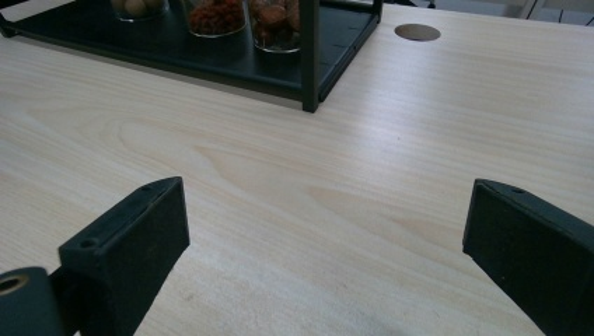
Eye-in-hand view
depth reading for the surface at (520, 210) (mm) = 73
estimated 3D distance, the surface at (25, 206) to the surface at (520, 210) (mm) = 240
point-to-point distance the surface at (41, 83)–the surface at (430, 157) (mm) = 343
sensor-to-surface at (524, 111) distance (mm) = 230
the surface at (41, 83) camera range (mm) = 281
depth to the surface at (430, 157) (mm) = 198
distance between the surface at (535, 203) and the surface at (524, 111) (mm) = 200
